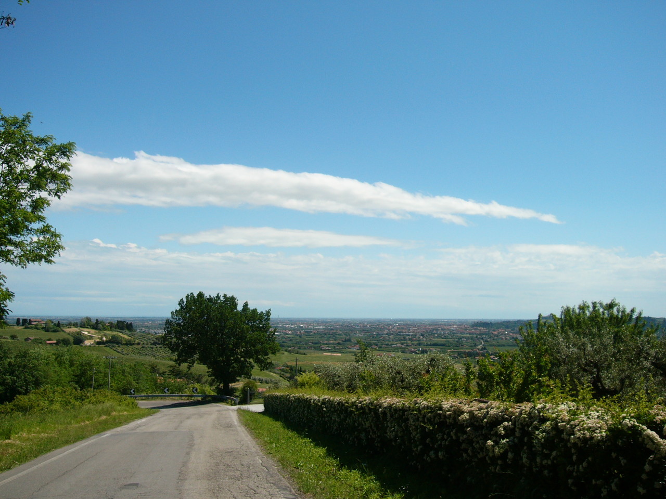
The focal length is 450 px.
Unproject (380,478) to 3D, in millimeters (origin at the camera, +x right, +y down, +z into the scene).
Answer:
(893, 4355, 8500)

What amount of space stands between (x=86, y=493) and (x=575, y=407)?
8148 mm

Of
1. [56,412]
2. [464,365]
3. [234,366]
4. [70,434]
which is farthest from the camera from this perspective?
[234,366]

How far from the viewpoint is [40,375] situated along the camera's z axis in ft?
248

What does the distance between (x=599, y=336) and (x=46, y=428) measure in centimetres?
2203

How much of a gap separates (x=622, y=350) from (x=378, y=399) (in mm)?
10348

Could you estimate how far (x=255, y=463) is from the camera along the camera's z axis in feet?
37.0

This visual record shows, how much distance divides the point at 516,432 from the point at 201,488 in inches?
232

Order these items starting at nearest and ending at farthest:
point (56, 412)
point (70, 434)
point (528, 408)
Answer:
1. point (528, 408)
2. point (70, 434)
3. point (56, 412)

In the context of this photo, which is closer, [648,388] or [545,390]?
[545,390]

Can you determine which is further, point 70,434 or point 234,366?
point 234,366

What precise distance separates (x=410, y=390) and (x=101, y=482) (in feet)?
28.6

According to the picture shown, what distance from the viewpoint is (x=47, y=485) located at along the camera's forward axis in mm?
8508

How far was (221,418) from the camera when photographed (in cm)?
2670

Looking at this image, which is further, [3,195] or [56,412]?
[56,412]

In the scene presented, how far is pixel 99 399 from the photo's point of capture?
3200 centimetres

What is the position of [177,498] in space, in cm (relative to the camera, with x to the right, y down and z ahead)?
(-266, 425, 764)

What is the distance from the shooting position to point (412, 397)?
31.4ft

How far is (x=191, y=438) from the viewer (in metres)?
16.3

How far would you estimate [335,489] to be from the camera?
836 centimetres

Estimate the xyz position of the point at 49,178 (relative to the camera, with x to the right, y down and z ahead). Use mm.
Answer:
(-12632, -3161, 19953)

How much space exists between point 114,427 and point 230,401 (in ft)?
114

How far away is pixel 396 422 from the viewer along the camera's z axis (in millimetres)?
9336
